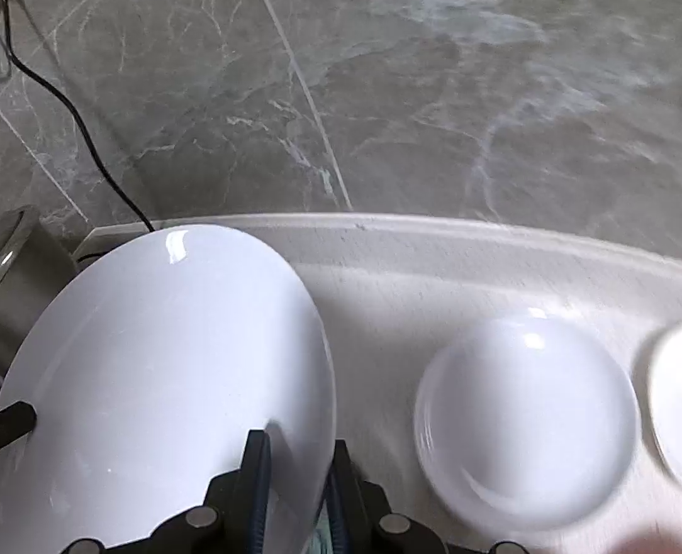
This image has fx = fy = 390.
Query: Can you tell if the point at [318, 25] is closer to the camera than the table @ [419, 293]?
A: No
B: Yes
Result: B
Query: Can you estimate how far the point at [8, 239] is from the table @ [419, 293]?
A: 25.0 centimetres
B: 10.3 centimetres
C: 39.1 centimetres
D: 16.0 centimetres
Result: C
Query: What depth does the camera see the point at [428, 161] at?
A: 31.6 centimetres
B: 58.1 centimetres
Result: A
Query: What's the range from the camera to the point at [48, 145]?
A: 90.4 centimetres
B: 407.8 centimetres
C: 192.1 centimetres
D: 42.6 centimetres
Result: D
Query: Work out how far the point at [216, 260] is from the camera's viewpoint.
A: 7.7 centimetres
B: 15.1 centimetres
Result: B
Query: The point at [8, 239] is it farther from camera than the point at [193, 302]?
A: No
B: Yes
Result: B
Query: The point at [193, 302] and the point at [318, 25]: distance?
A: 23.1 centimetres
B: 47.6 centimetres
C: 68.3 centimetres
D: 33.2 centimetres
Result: A
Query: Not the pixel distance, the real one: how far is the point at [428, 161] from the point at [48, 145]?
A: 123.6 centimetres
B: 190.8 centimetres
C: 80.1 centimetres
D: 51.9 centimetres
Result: D
